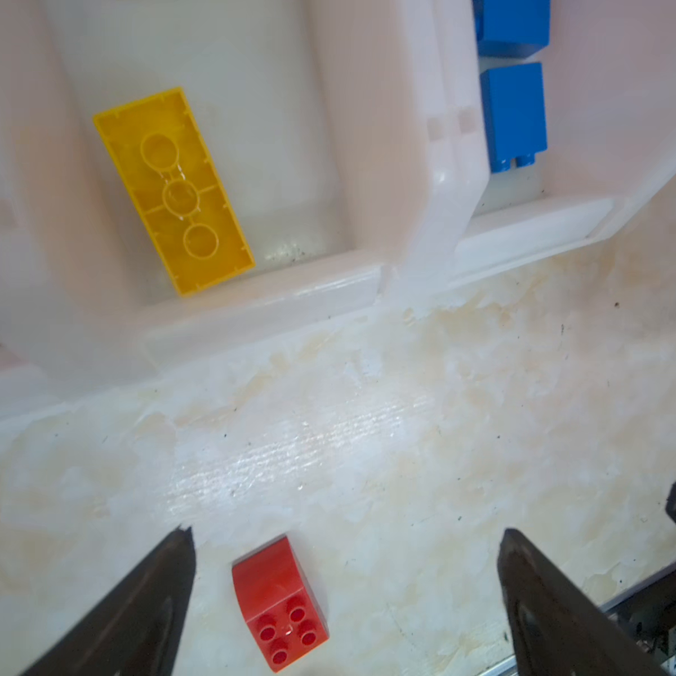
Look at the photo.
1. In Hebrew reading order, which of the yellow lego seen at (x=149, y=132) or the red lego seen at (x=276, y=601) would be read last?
The yellow lego
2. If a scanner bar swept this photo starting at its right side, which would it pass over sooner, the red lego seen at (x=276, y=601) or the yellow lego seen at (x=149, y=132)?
The red lego
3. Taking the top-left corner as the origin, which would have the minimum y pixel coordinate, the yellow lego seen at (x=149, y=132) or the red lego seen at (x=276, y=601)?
The yellow lego
